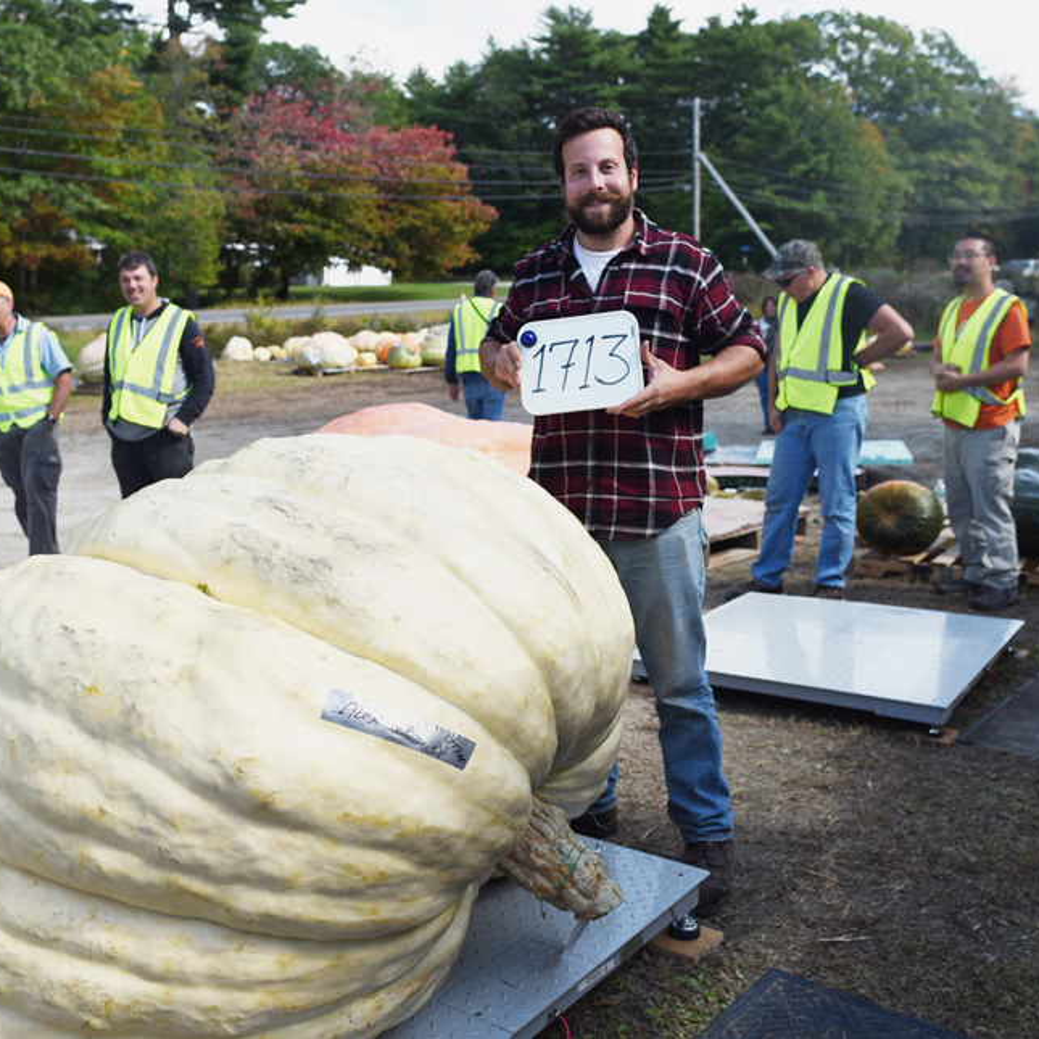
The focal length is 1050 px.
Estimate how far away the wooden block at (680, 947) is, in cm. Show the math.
Opposite edges: (646, 947), (724, 935)
Real size: about 20.0 cm
Size in pixels = sqrt((724 - 646)^2 + (947 - 935)^2) = 79 px
Distance = focal length * real size / size in pixels = 1050 * 20.0 / 79 = 265.8 cm
